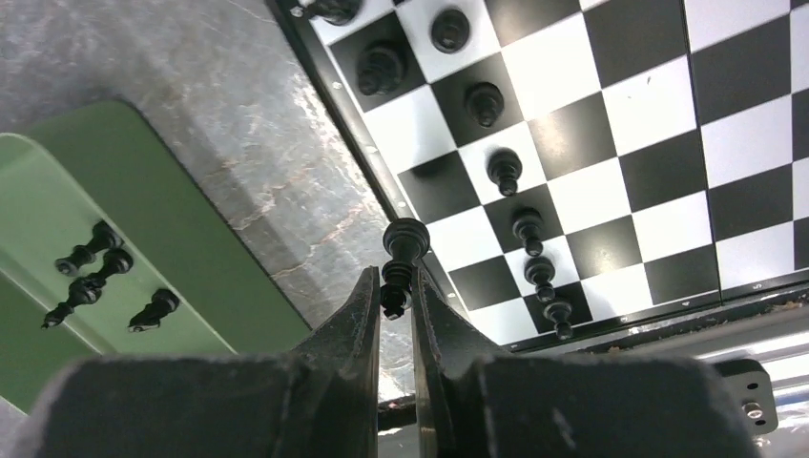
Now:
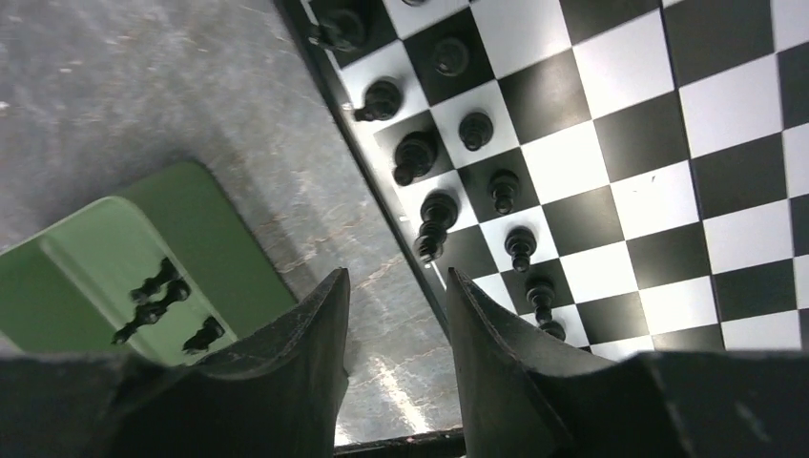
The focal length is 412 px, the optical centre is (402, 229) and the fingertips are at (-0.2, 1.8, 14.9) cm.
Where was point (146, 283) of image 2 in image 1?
[75, 251]
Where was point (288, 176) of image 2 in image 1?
[235, 111]
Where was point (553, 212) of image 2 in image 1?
[540, 128]
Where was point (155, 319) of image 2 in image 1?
[95, 297]
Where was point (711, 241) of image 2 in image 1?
[708, 151]
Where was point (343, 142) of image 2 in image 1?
[296, 64]
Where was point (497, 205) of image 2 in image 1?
[479, 117]
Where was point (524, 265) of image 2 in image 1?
[511, 188]
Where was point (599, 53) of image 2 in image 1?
out of view
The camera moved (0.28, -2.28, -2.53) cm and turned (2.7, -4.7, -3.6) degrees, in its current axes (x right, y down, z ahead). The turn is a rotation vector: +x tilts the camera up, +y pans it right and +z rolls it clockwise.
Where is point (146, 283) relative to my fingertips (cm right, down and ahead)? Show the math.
Match in image 1: (75, 251)
Lens distortion: small
Corrected for the turn = (75, 251) rotated by (-2.7, 4.7, 3.6) degrees = (125, 250)
Shift in y = 250 - 283 = -33 px
Pixels from centre = 250 - 229 = 21 px
Depth = (focal length * move down - pixels from centre * move ahead) / shift = (412 * (-2.28) - 21 * (-2.53)) / (-33) = (-939.36 - (-53.13)) / (-33) = -886.23 / (-33) = 26.9 cm
Right of the camera = (x - centre x) * depth / focal length = (146 - 402) * 26.9 / 412 = -16.7 cm
Down from the camera = (y - centre y) * depth / focal length = (283 - 229) * 26.9 / 412 = 3.5 cm
Offset = (right, down, depth) - fingertips = (-16.7, 3.5, 26.9) - (-0.2, 1.8, 14.9) = (-16.5, 1.7, 12.0) cm
Would closing now pinch that exact spot? no
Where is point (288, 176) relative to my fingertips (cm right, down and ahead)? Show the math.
Match in image 1: (235, 111)
Lens distortion: small
Corrected for the turn = (235, 111) rotated by (-2.7, 4.7, 3.6) degrees = (282, 126)
Shift in y = 126 - 176 = -50 px
Pixels from centre = 126 - 229 = -103 px
Depth = (focal length * move down - pixels from centre * move ahead) / shift = (412 * (-2.28) - (-103) * (-2.53)) / (-50) = (-939.36 - 260.59) / (-50) = -1199.95 / (-50) = 24.0 cm
Right of the camera = (x - centre x) * depth / focal length = (288 - 402) * 24.0 / 412 = -6.6 cm
Down from the camera = (y - centre y) * depth / focal length = (176 - 229) * 24.0 / 412 = -3.1 cm
Offset = (right, down, depth) - fingertips = (-6.6, -3.1, 24.0) - (-0.2, 1.8, 14.9) = (-6.4, -4.9, 9.1) cm
Would closing now pinch that exact spot? no
